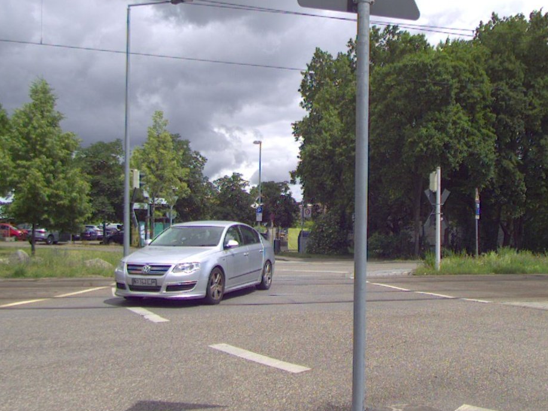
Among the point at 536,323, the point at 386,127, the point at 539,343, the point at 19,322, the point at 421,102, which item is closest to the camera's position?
the point at 539,343

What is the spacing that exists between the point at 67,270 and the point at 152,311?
7.18 metres

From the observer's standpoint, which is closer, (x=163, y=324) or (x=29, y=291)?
(x=163, y=324)

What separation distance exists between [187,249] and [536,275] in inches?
412

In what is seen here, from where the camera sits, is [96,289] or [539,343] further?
[96,289]

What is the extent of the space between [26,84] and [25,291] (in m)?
20.7

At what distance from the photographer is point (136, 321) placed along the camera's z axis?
26.7 feet

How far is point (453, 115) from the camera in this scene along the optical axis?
33243 mm

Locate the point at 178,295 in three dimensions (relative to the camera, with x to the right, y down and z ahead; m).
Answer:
(-1.73, 1.58, 10.68)

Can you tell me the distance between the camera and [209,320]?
318 inches

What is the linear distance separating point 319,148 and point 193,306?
3103 centimetres

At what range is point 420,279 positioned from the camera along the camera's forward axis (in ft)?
47.9

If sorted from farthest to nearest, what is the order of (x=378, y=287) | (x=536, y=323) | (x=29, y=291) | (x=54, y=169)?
(x=54, y=169) → (x=378, y=287) → (x=29, y=291) → (x=536, y=323)

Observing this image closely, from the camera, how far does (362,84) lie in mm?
3555

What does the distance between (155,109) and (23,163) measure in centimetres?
866

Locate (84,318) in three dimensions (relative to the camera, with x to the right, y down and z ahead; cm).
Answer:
(-263, 151, 816)

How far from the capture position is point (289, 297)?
10847mm

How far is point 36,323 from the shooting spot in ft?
25.2

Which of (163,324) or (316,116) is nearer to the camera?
(163,324)

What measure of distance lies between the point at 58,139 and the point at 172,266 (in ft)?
69.9

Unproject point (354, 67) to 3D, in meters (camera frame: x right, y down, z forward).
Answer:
(0.49, -0.81, 3.62)

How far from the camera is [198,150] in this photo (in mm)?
50258

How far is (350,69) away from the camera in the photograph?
3604mm
